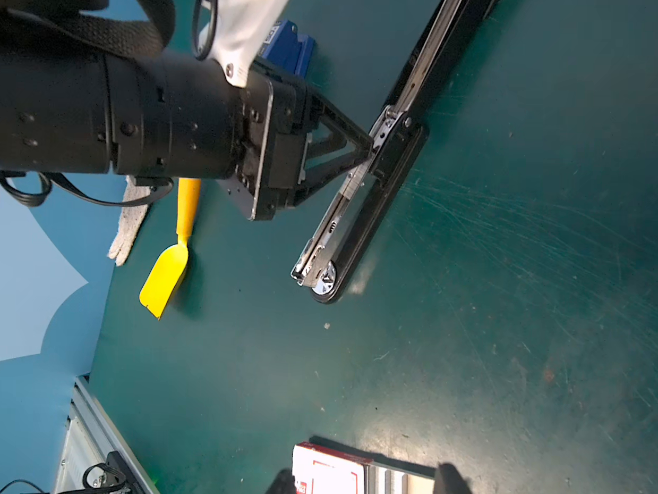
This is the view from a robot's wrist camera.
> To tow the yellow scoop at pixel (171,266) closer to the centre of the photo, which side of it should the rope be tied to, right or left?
right
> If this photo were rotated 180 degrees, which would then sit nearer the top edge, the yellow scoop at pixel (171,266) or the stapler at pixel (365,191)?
the yellow scoop
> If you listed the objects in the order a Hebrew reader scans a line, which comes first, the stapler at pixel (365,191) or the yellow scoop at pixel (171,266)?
the stapler
